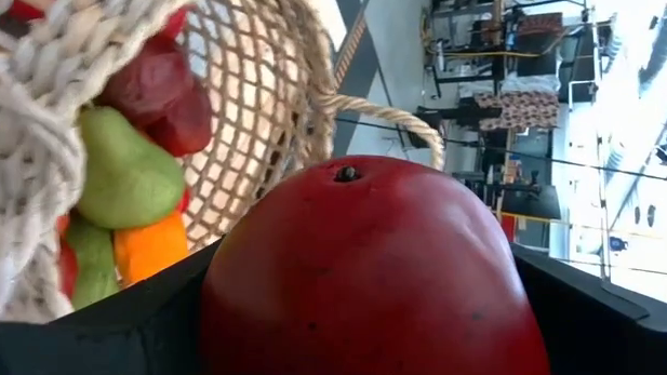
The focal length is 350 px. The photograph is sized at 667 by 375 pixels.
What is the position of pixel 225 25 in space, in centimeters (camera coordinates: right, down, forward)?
(-11.3, -17.0, 36.6)

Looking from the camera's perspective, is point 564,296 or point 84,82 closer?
point 564,296

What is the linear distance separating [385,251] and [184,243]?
0.29 m

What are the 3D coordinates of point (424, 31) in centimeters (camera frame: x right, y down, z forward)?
(106.7, -182.9, 411.3)

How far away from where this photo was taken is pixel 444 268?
0.06 m

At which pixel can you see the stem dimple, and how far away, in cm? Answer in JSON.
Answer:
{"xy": [345, 174], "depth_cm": 8.3}

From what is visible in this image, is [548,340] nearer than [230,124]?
Yes

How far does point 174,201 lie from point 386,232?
268 millimetres

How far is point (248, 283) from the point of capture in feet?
0.22

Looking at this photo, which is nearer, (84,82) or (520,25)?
(84,82)

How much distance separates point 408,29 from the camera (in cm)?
361.8

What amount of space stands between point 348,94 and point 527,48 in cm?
274.0

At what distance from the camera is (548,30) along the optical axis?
4.02 meters

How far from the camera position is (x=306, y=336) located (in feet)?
0.20

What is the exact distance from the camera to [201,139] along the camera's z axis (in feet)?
1.22

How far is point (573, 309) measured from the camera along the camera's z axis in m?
0.07

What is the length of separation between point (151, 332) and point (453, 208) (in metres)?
0.06

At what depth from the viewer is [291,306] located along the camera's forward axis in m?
0.06

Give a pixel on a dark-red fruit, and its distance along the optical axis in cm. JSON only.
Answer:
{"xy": [367, 273], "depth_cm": 6.3}
